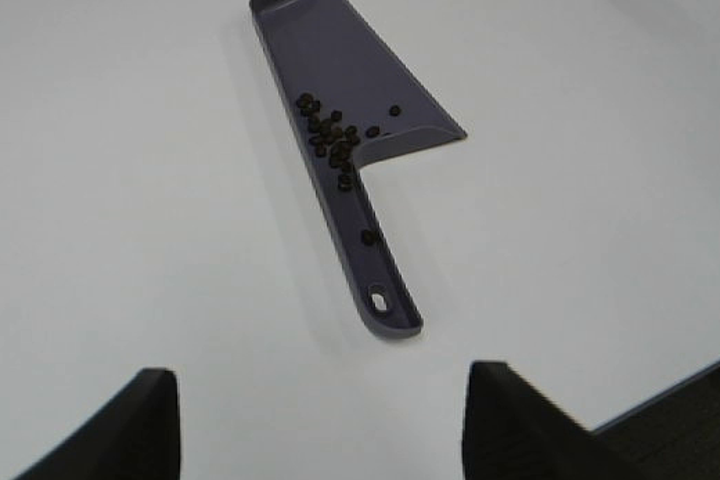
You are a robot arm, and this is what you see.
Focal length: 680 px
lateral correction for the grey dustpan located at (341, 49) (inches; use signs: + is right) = 1.0
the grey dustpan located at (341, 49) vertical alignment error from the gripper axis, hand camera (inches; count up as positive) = 0.7
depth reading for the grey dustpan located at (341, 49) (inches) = 20.7
